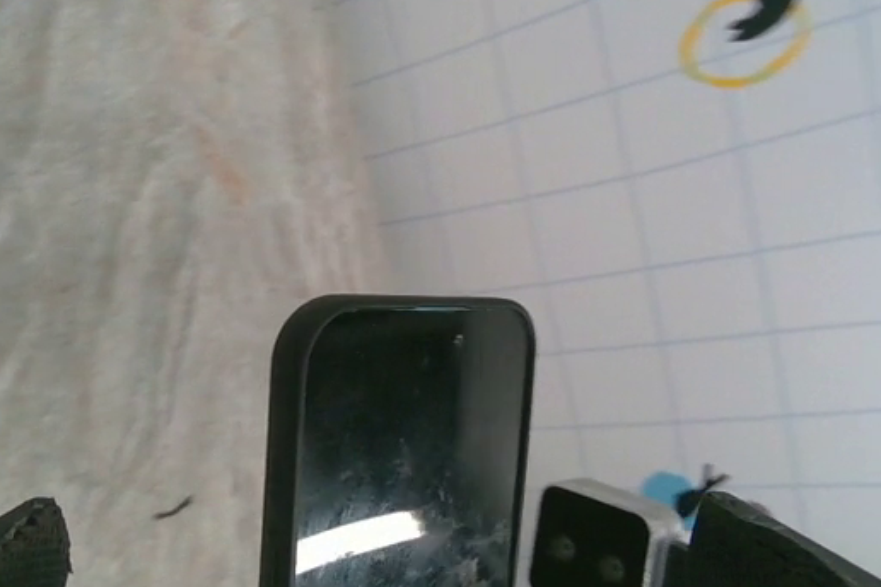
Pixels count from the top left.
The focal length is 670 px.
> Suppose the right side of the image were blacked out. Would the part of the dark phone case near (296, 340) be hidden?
No
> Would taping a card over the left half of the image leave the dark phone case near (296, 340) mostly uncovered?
No
